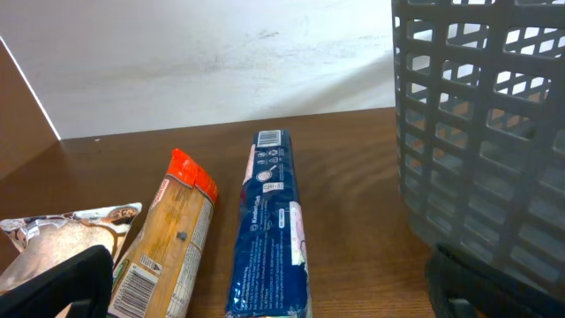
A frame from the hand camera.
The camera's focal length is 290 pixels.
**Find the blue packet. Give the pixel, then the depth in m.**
(268,238), 0.23 meters

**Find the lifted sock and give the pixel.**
Lifted sock not visible.

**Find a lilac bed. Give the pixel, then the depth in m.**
No lilac bed in this image.

